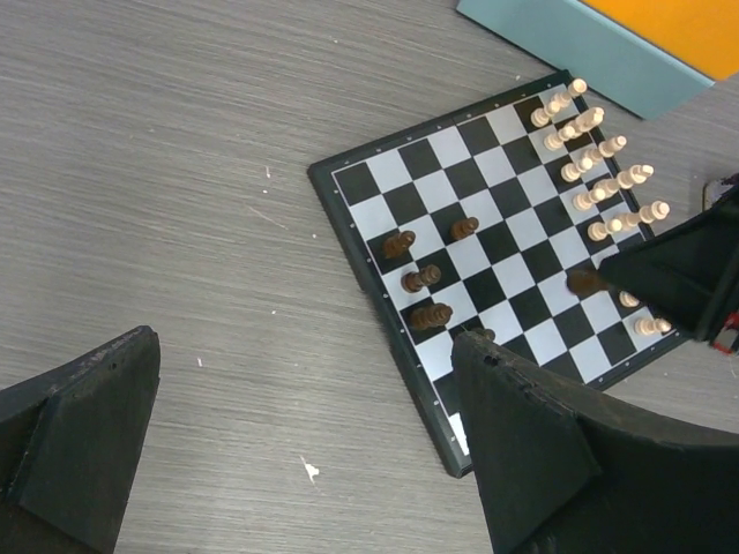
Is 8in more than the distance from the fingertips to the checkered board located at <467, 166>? No.
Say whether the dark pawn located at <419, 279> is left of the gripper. No.
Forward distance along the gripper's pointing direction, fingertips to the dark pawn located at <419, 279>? 6.4in.
